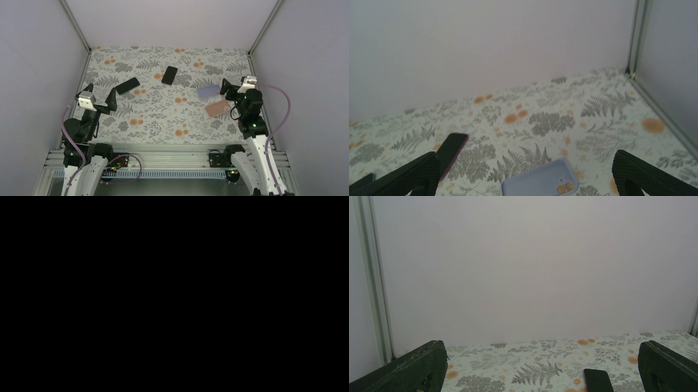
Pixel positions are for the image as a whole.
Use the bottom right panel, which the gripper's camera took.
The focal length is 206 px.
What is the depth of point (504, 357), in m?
0.659
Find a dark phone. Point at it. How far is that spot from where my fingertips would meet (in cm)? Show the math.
Where the fingertips would meet: pixel (542, 352), depth ≈ 9.5 cm
Dark phone: pixel (598, 381), depth ≈ 56.7 cm
Forward = object depth - fingertip depth = 56.7 - 9.5 = 47.2 cm
Right of the fingertips ≈ 16.3 cm
Down from the fingertips ≈ 25.4 cm
Total distance = √(forward² + right² + down²) = √(47.2² + 16.3² + 25.4²) = 56.0 cm
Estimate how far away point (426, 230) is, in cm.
57.9
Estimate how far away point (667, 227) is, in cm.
74.4
